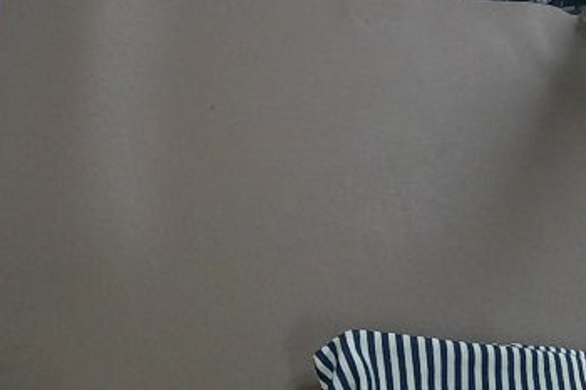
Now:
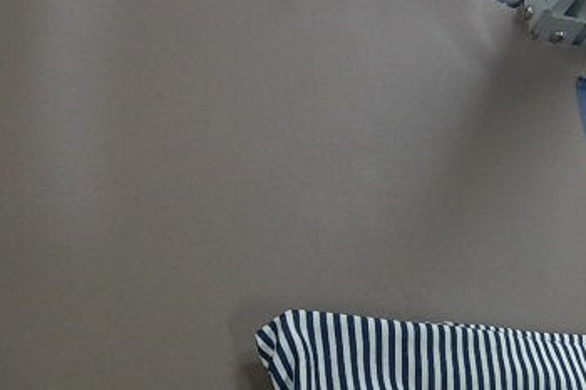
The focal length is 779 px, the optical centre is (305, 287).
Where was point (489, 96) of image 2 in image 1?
[552, 106]
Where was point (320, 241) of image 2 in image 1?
[379, 258]
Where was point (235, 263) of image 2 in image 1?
[291, 281]
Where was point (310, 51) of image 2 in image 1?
[366, 60]
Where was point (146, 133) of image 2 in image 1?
[199, 145]
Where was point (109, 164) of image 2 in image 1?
[162, 178]
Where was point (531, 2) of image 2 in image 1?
out of view
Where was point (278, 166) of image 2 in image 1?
[335, 180]
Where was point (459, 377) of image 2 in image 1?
out of view
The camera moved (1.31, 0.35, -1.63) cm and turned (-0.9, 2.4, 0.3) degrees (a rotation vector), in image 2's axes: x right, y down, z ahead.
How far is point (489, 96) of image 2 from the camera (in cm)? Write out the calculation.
In image 1: (552, 106)
Lens distortion: small
Corrected for the turn = (552, 106) rotated by (0.9, -2.4, -0.3) degrees = (516, 94)
Parallax in x = 516 − 489 = 27 px
Pixels from centre = 516 − 305 = 211 px
Depth = (focal length × move right − pixels from centre × move ahead) ÷ parallax = (779 × 1.31 − 211 × (-1.63)) ÷ 27 = (1020.49 − (-343.93)) ÷ 27 = 1364.42 ÷ 27 = 50.5 cm
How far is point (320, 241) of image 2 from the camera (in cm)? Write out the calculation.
In image 1: (379, 258)
Lens distortion: small
Corrected for the turn = (379, 258) rotated by (0.9, -2.4, -0.3) degrees = (346, 246)
Parallax in x = 346 − 320 = 26 px
Pixels from centre = 346 − 305 = 41 px
Depth = (focal length × move right − pixels from centre × move ahead) ÷ parallax = (779 × 1.31 − 41 × (-1.63)) ÷ 26 = (1020.49 − (-66.83)) ÷ 26 = 1087.32 ÷ 26 = 41.8 cm
